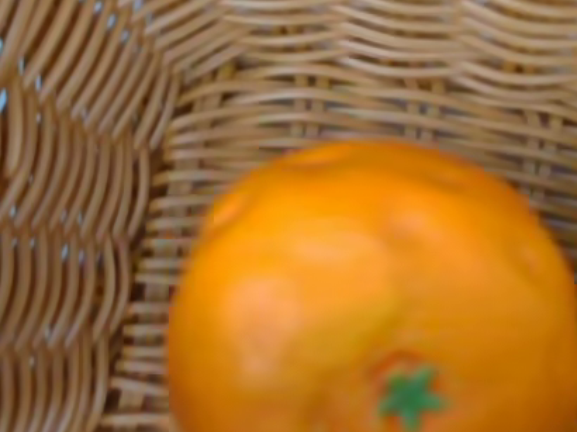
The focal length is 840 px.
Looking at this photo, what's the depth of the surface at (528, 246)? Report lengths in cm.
14.3 centimetres
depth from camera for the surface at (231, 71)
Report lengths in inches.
7.8 inches
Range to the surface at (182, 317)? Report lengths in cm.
14.9 centimetres
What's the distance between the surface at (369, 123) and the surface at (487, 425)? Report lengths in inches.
3.3 inches
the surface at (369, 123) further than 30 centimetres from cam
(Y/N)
N
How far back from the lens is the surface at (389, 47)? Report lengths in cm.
18.9 centimetres
